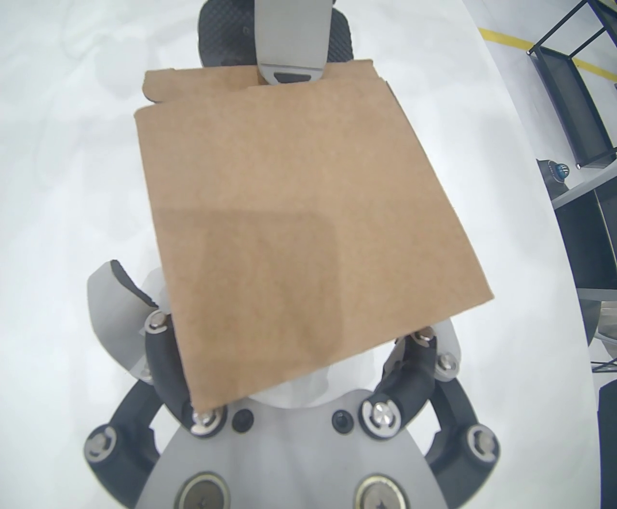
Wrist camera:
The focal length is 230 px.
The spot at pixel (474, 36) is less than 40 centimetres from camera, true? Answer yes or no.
Yes
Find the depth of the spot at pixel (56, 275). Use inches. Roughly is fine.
Approximately 4 inches
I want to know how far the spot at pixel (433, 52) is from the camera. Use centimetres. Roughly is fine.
Approximately 21 centimetres
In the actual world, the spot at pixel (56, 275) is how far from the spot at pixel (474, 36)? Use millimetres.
Approximately 432 millimetres
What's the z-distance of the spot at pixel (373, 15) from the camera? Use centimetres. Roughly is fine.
Approximately 20 centimetres
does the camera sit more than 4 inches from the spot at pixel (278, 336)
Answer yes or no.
No
